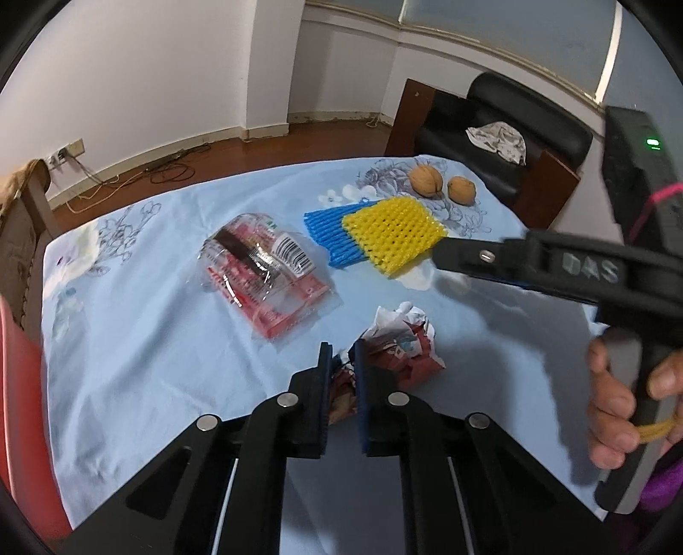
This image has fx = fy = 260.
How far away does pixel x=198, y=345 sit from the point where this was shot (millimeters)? Around 133 mm.
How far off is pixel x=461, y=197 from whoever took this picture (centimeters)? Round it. Around 27 cm.
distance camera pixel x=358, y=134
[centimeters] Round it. Around 174 cm.
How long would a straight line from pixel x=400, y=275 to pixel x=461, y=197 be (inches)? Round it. Around 6 in.
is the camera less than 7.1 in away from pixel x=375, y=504 Yes.
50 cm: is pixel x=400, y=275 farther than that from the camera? No.
